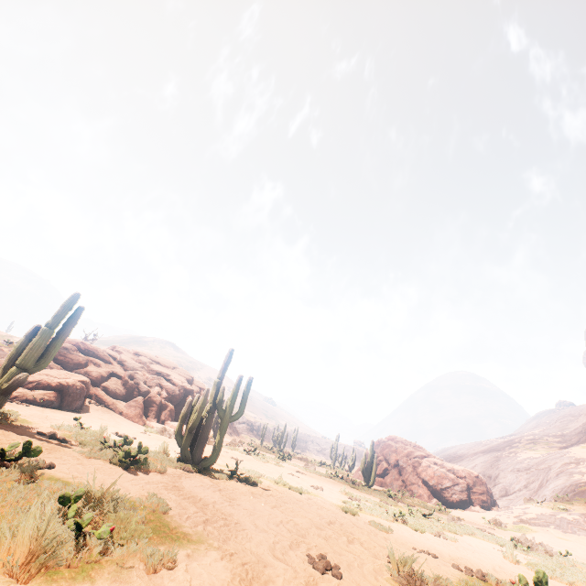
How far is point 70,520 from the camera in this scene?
298cm

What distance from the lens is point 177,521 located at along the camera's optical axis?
428cm

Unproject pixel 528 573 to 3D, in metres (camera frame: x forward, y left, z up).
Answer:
(8.03, -6.46, -7.69)

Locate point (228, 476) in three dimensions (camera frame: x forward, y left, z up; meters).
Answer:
(9.37, 2.06, -5.87)

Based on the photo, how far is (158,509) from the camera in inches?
178

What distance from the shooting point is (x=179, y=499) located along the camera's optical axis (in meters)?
5.38

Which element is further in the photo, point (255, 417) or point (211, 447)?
point (255, 417)

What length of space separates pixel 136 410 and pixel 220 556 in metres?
16.6

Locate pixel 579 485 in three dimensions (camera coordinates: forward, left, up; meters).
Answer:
(26.44, -25.82, -17.39)

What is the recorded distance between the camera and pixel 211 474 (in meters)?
8.65

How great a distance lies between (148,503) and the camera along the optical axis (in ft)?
15.1

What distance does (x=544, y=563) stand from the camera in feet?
32.0

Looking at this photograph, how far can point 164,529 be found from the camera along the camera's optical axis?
12.7 ft

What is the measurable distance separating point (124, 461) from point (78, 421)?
464cm

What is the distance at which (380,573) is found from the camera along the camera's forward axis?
466 centimetres

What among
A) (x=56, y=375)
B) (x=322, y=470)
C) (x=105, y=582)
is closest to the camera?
(x=105, y=582)

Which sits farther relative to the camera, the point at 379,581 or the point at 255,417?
the point at 255,417

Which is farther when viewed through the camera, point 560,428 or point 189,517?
point 560,428

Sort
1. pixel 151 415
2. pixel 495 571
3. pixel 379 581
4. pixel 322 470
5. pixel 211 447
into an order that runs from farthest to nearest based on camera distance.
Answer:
pixel 322 470 → pixel 151 415 → pixel 211 447 → pixel 495 571 → pixel 379 581

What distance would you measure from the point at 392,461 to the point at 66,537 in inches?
1205

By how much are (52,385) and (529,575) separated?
17.7 m

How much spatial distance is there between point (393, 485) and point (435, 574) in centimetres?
2502

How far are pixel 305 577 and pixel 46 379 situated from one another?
14203 millimetres
